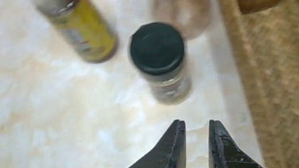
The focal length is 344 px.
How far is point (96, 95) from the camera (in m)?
0.343
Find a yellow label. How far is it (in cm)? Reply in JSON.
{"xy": [86, 32], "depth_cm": 28.7}
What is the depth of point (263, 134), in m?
0.294
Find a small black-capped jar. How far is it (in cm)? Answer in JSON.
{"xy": [159, 57], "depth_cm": 24.0}
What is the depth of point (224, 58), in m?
0.349
